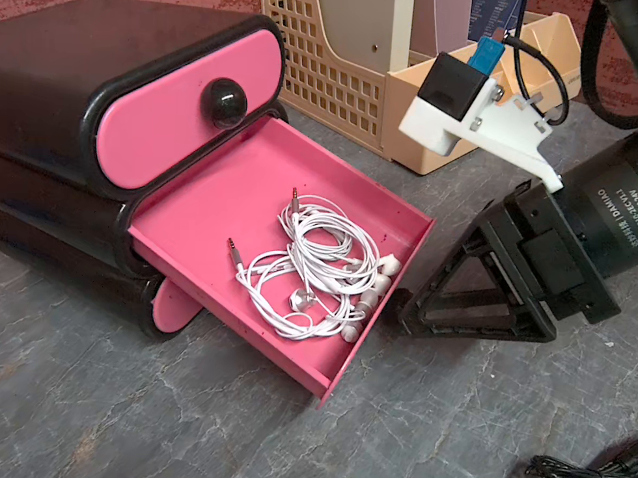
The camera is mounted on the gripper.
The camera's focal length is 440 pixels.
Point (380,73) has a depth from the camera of twenty inches.
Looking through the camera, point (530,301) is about nine inches away.
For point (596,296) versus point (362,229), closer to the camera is point (596,296).
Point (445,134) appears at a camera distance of ten inches.
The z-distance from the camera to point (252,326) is ten inches.
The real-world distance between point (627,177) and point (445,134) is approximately three inches.
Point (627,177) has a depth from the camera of eight inches.
